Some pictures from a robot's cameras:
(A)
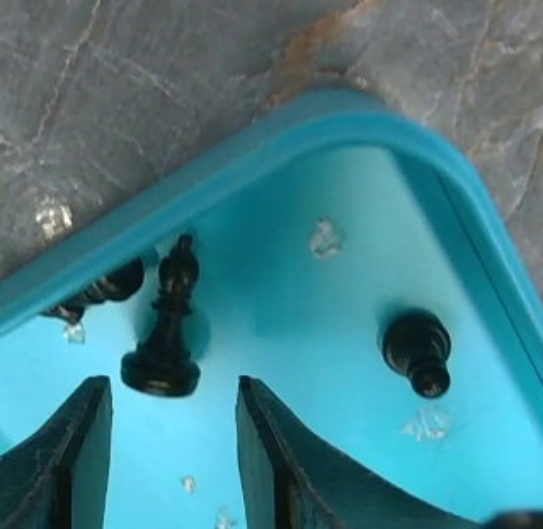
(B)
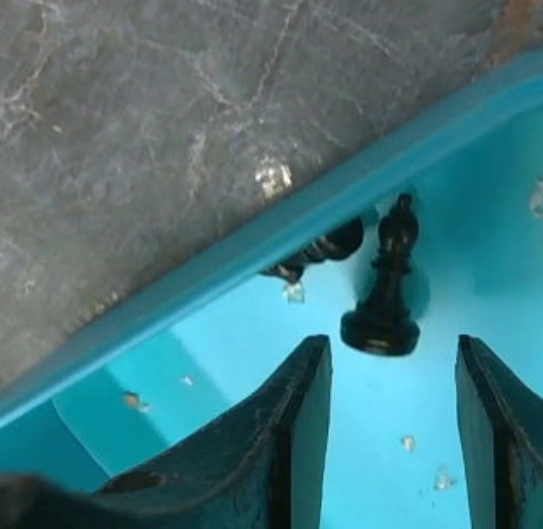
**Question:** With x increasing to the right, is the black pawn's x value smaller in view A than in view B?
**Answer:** yes

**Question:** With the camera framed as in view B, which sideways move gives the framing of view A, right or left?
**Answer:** right

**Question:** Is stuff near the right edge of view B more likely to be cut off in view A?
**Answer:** no

